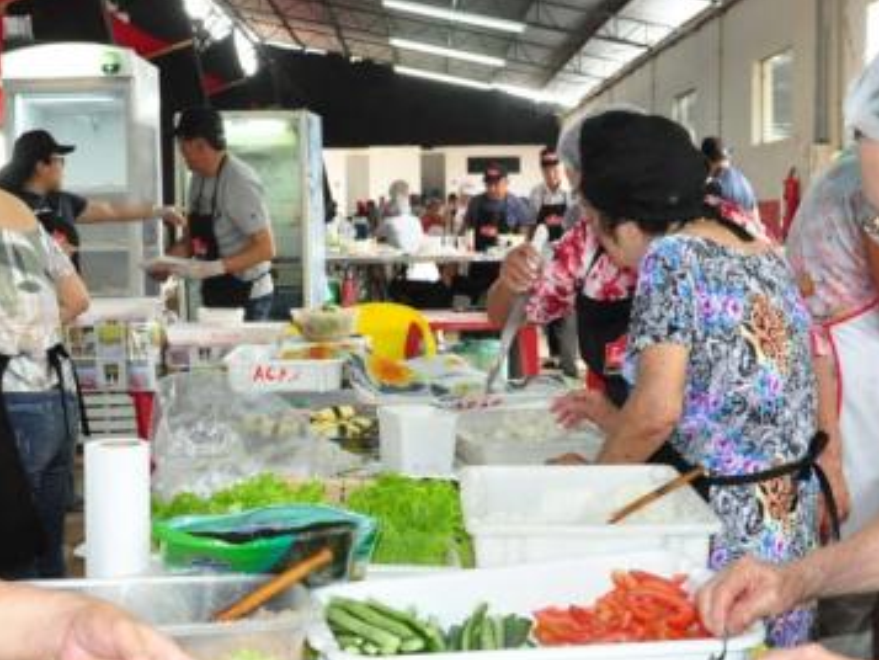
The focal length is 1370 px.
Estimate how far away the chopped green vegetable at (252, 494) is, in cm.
308.6
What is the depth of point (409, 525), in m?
2.895
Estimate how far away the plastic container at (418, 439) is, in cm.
352.9
